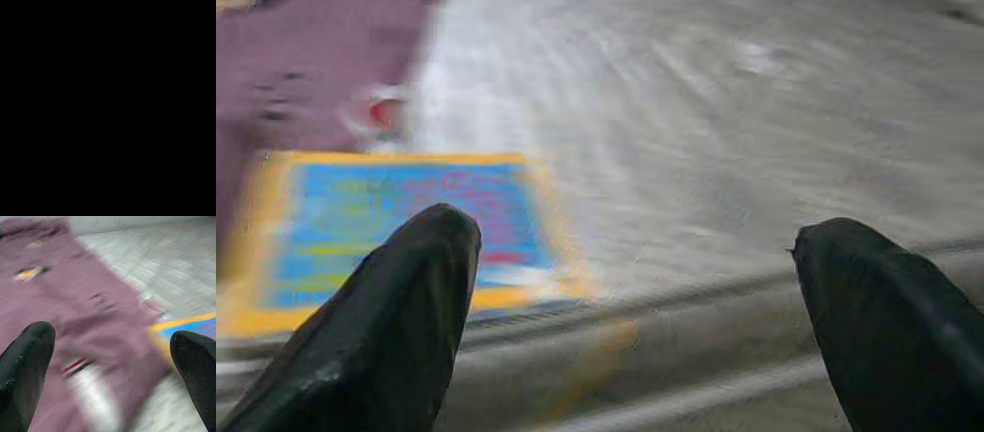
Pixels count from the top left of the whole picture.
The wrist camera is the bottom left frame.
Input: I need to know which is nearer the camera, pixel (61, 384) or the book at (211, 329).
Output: pixel (61, 384)
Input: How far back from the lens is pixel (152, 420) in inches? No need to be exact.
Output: 9
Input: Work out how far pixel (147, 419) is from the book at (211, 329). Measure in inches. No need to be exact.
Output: 8
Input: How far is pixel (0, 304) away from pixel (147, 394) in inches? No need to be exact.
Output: 17
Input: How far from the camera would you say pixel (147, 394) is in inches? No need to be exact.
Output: 10
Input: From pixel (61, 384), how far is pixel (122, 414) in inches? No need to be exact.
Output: 3
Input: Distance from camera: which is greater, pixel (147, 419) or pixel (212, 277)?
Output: pixel (212, 277)
